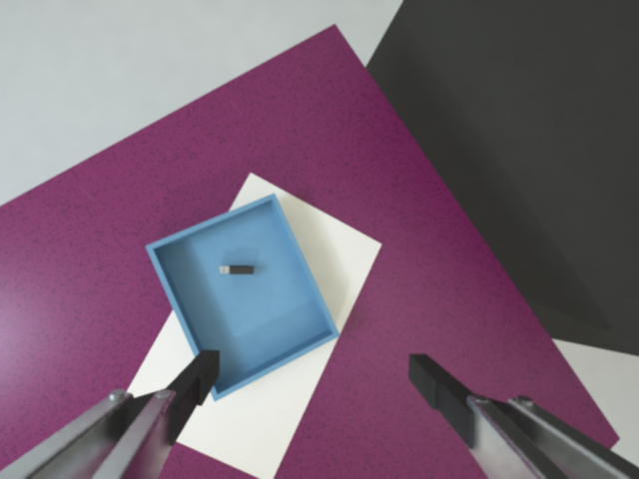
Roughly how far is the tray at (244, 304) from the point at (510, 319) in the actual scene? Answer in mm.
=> about 388 millimeters
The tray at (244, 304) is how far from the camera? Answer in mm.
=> about 421 millimeters
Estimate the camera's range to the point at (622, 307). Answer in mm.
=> about 612 millimeters
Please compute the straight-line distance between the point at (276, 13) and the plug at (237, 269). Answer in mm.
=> about 1118 millimeters
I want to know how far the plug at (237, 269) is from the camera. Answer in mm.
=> about 411 millimeters
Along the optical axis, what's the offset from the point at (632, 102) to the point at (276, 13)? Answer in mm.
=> about 732 millimeters
